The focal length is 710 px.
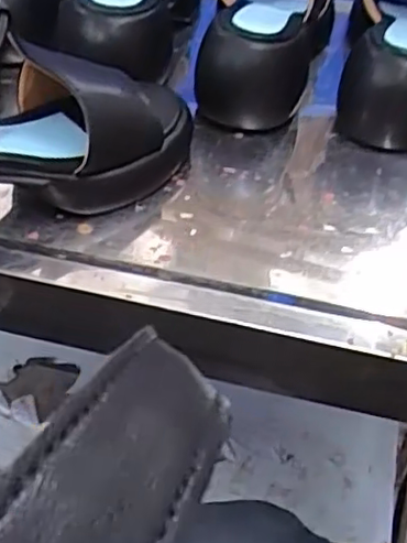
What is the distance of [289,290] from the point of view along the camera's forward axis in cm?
41.1

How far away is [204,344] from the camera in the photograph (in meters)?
0.405

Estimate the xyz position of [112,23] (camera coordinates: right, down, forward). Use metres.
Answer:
(-0.065, -0.175, 0.531)

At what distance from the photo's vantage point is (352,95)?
0.536 meters

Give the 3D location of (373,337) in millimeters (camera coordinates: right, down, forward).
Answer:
(91, 36, 385)

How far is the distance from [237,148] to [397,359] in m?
0.209

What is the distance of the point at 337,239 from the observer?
1.481 feet

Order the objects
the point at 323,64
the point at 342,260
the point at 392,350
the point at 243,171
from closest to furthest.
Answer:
the point at 392,350 → the point at 342,260 → the point at 243,171 → the point at 323,64

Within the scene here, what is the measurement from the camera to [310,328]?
38.8 centimetres

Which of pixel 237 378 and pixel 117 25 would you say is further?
pixel 117 25

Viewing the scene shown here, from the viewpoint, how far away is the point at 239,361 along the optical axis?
0.407m

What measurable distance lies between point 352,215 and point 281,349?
0.408 feet

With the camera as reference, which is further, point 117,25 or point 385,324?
point 117,25

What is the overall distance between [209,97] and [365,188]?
5.40 inches

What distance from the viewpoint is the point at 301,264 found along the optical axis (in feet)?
1.419

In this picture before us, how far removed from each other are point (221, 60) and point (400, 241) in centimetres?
18.5

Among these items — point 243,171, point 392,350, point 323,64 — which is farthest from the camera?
point 323,64

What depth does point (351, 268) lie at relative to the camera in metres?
0.435

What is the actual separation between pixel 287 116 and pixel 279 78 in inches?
1.07

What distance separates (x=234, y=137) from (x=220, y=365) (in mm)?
189

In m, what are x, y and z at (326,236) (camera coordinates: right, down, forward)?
(0.076, -0.021, 0.454)

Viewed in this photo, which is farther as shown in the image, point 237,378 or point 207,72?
point 207,72

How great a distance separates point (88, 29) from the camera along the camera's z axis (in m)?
0.538
